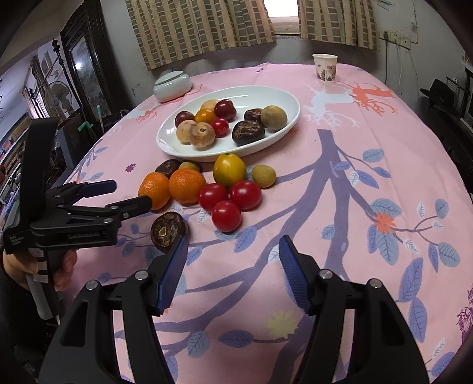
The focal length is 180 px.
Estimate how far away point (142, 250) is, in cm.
18.3
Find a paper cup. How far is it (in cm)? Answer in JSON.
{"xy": [325, 66], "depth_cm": 35.4}
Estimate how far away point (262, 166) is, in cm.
20.0
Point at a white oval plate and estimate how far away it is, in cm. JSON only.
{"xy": [283, 130], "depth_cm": 21.7}
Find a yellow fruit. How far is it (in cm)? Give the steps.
Pixel: (229, 169)
Edges: (213, 178), (243, 161)
Size in pixels = √((243 − 213)² + (178 − 161)²) = 34 px
True size ≈ 3.8 cm
Distance from the camera = focal length × true size / size in pixels = 180 × 3.8 / 34 = 20.1 cm
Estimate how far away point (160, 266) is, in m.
0.083
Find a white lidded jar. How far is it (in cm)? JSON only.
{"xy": [172, 86], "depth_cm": 50.0}
